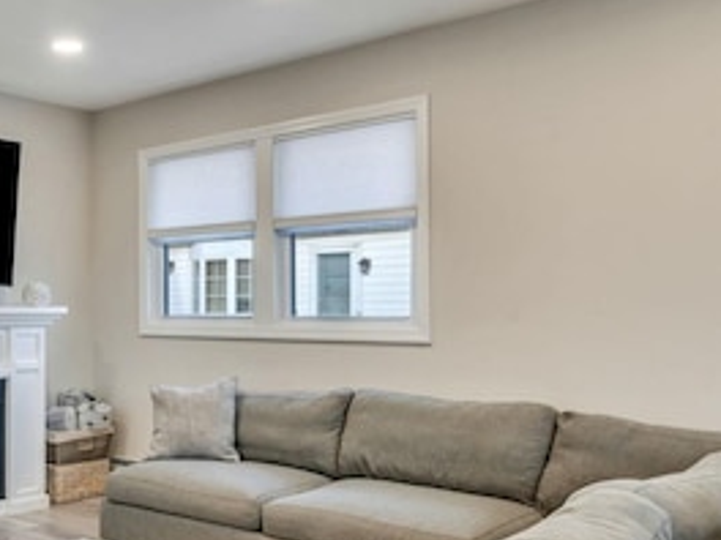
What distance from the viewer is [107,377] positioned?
18.8 feet

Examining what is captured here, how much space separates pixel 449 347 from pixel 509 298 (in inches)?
14.8

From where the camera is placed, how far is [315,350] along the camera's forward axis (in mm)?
4848

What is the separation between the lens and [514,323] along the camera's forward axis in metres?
4.24

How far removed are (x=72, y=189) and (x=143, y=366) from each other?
1.34 metres

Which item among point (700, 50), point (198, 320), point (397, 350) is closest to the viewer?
point (700, 50)

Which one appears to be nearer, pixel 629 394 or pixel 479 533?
pixel 479 533

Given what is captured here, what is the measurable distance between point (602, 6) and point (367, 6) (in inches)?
38.5

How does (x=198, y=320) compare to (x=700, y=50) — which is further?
(x=198, y=320)

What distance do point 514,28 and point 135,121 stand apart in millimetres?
2585

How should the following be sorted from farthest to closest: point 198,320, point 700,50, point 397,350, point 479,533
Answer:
1. point 198,320
2. point 397,350
3. point 700,50
4. point 479,533

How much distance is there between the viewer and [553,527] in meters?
1.56

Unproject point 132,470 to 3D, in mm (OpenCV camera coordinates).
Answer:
(-1100, 977, 4102)

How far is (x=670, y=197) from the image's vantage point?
3.91 metres

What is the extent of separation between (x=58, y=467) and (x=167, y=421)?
1.26 meters

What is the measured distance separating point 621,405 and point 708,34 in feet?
4.96

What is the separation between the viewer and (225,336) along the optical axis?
205 inches

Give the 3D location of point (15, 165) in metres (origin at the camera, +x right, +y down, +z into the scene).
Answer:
(-2.11, -0.65, 5.12)

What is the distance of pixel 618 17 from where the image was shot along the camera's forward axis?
4.05 m

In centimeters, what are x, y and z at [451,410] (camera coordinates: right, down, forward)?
(38, 62, 401)

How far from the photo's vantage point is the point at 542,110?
166 inches

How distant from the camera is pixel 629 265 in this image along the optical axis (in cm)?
399

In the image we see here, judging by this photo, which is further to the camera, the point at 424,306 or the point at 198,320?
the point at 198,320
